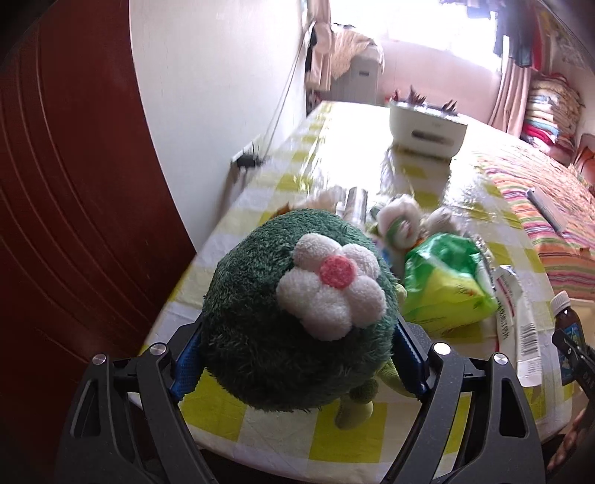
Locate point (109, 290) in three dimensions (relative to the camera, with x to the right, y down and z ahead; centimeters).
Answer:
(-24.2, 6.0, 21.4)

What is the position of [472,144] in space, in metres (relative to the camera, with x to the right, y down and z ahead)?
(0.668, -0.385, 0.632)

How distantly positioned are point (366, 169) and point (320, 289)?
1.357ft

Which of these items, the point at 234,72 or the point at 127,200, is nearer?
the point at 127,200

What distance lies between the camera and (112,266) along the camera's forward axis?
0.217 m

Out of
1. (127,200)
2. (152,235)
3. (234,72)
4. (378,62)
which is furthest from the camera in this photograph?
(378,62)

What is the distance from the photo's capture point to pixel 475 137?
2.300 ft

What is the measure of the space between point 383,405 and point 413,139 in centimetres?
53.6

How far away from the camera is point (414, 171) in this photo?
427 mm

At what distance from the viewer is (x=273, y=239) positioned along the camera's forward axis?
0.087m

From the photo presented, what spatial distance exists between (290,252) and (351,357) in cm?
4.1

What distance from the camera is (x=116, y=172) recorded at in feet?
0.645

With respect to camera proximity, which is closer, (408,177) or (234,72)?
(408,177)

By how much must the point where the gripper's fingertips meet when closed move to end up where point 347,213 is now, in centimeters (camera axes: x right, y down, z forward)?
(6.1, -7.4, 15.2)

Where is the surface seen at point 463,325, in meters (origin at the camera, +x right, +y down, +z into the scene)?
(0.177, 0.088, 0.189)

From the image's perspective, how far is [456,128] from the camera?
1.302 feet

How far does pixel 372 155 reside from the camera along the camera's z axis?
1.568ft

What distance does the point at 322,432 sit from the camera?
136mm

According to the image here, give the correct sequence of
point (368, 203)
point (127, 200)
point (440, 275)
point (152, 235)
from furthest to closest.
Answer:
point (368, 203) → point (152, 235) → point (127, 200) → point (440, 275)

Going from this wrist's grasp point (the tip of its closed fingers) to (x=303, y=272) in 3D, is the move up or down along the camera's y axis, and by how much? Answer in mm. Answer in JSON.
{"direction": "up", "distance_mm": 26}

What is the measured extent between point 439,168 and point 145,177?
0.577 meters

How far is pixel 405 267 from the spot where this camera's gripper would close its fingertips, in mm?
129

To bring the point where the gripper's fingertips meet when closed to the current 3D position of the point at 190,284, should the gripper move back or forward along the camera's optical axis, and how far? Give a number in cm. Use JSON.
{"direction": "forward", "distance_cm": 11.1}

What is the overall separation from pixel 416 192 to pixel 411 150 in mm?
216

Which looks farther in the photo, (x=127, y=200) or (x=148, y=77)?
(x=148, y=77)

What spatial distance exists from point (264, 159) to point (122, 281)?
85.5 centimetres

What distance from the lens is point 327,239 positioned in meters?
0.074
